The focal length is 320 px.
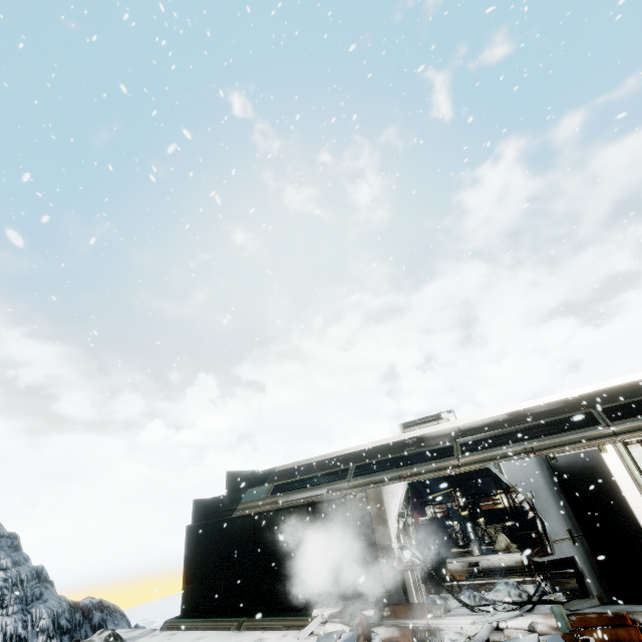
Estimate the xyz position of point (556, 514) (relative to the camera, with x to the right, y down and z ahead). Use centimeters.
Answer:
(514, 422, 702)

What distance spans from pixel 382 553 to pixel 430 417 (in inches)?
291

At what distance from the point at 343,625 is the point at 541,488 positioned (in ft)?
18.6

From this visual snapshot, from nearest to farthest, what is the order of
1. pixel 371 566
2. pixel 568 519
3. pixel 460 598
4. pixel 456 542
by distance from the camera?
pixel 568 519, pixel 460 598, pixel 371 566, pixel 456 542

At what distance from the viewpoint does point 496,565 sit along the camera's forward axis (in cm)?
1215

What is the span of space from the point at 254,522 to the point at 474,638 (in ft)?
24.4

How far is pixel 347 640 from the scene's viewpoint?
7.03 meters

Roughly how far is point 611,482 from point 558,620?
2997 mm

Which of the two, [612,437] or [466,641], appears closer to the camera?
[466,641]

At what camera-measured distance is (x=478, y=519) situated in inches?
522

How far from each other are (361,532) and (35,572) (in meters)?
12.2

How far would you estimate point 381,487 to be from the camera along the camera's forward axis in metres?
9.01

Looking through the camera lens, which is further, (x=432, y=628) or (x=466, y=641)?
(x=432, y=628)

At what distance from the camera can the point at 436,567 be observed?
43.1 ft

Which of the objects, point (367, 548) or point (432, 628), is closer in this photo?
point (432, 628)

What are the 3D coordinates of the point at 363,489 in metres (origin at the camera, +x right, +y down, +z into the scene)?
(1.32, 5.20, 9.93)

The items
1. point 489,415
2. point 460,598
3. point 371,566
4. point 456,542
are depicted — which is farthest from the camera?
point 456,542

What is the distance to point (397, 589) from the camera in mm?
8109

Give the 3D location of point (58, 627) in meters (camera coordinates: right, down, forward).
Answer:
(-8.49, 9.92, 10.39)

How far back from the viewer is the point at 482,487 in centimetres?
1497

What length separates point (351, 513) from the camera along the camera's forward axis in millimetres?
9773

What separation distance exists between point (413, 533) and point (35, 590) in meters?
12.9

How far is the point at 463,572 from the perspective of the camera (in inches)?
483
